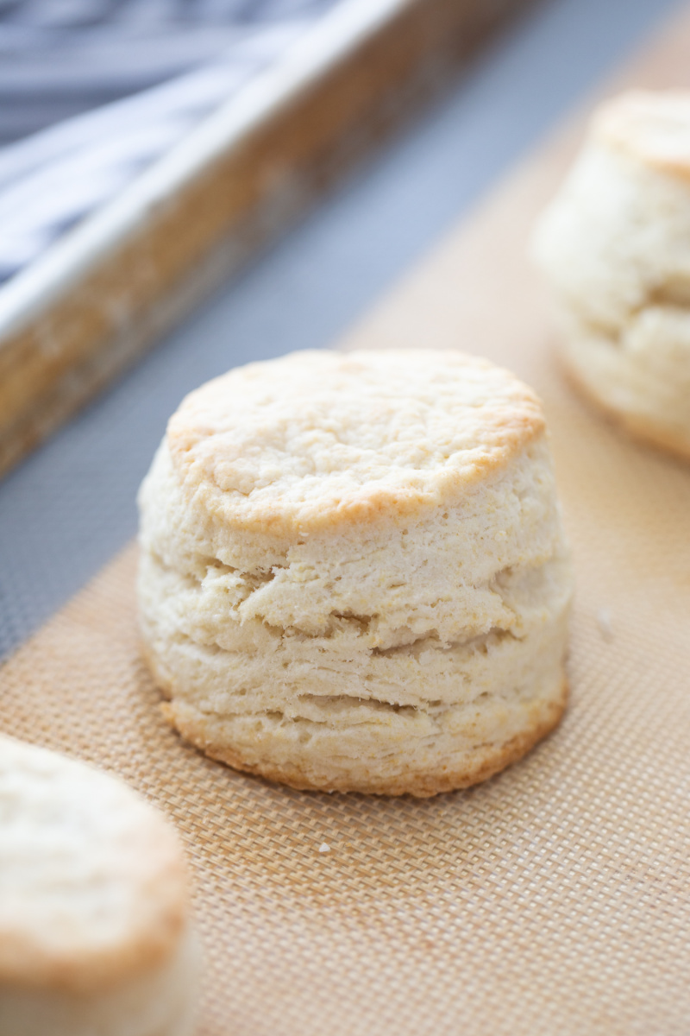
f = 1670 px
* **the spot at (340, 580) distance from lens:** 23 cm
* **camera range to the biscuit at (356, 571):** 23 cm
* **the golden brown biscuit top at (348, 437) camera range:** 25 cm
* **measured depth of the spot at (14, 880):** 20 cm
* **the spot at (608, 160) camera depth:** 32 cm
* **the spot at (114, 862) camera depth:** 20 cm
